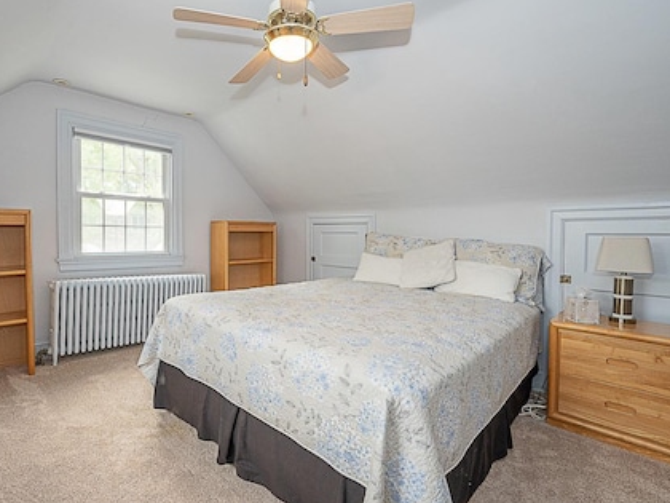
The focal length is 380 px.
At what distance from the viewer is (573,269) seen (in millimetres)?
3054

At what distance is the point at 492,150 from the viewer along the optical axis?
2919 mm

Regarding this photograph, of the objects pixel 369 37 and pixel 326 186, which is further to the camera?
pixel 326 186

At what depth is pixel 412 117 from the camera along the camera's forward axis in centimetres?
286

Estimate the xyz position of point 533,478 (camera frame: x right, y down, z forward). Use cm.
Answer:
(89, 105, 197)

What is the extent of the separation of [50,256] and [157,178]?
1278mm

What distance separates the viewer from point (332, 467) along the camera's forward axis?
4.46 ft

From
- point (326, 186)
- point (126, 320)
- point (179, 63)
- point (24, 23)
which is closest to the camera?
point (24, 23)

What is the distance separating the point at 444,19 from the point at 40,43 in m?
2.39

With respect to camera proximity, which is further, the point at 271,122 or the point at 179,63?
the point at 271,122

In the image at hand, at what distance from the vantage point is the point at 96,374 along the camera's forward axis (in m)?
2.67

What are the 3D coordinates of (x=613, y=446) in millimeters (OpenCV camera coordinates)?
(1435, 1035, 2336)

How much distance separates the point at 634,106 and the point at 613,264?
88 cm

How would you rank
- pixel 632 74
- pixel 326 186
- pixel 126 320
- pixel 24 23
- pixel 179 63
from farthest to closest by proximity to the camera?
pixel 326 186 > pixel 126 320 > pixel 179 63 > pixel 632 74 > pixel 24 23

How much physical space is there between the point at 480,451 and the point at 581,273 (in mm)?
1767

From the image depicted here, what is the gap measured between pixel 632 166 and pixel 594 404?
1.45 meters

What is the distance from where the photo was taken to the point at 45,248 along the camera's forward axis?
2.87m

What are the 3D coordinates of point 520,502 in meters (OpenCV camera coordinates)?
(0.75, 1.06, 1.79)

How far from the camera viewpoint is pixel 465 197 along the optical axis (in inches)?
136

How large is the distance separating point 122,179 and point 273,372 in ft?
9.42

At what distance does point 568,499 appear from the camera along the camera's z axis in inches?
72.5

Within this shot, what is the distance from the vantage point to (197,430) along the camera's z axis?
199 centimetres

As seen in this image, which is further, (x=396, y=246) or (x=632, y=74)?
(x=396, y=246)
